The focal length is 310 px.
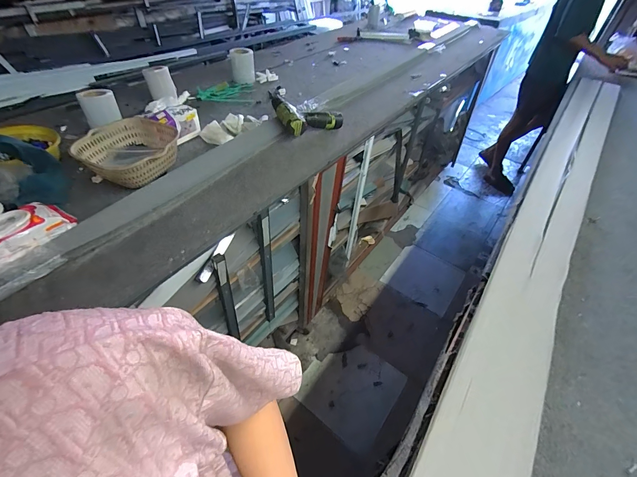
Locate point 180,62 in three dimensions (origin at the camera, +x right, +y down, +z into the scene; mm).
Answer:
(-809, -1030, 1790)

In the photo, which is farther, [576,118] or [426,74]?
[426,74]

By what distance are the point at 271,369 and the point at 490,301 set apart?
0.54 meters

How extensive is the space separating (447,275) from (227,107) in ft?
5.10

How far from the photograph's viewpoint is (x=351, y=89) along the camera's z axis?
47.69 inches

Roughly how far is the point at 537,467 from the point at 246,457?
1.416 ft

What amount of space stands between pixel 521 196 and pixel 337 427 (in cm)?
118.6

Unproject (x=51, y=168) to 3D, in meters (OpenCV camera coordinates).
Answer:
(-0.527, -0.138, 0.605)

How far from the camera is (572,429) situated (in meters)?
0.49

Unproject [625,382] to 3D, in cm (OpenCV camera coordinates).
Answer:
(54.5, 25.5, 54.4)

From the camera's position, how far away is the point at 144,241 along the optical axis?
591 millimetres

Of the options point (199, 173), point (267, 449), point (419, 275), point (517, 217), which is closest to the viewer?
point (267, 449)

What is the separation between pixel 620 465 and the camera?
0.46 metres

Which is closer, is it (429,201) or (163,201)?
(163,201)

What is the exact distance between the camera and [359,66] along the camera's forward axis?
1.42 metres

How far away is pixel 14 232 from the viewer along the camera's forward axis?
19.89 inches

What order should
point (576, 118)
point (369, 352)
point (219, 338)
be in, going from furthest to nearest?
point (369, 352), point (576, 118), point (219, 338)

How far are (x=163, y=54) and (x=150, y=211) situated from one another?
169.8cm

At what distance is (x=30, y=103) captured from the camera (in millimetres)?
1229

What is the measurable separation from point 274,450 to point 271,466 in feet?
0.05

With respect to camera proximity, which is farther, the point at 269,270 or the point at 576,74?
the point at 576,74

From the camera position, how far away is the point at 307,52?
1.56 m

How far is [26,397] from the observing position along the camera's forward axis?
0.13m
